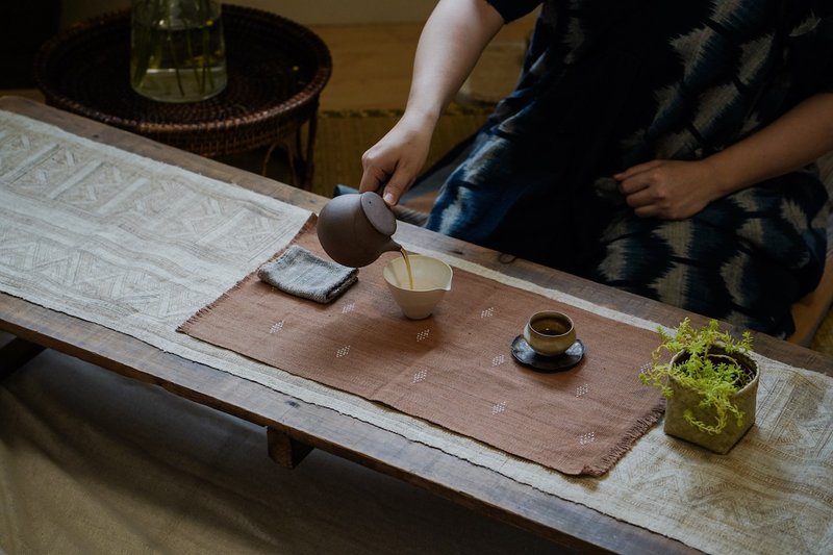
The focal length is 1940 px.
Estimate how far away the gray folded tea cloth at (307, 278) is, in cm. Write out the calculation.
Endpoints: (268, 261), (344, 293)
Real span ≈ 12.1 cm
Span in pixels = √((344 − 268)² + (293 − 261)²) = 82 px
Distance = focal length × real span ÷ span in pixels = 1940 × 12.1 ÷ 82 = 286.3 cm
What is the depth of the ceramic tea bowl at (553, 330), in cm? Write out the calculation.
Endpoints: (522, 334), (576, 334)
Real span ≈ 7.6 cm
Span in pixels = 576 − 522 = 54 px
Distance = focal length × real span ÷ span in pixels = 1940 × 7.6 ÷ 54 = 273.0 cm
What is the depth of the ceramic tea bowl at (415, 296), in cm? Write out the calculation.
Endpoints: (382, 274), (453, 274)
Real span ≈ 10.4 cm
Span in pixels = 453 − 382 = 71 px
Distance = focal length × real span ÷ span in pixels = 1940 × 10.4 ÷ 71 = 284.2 cm
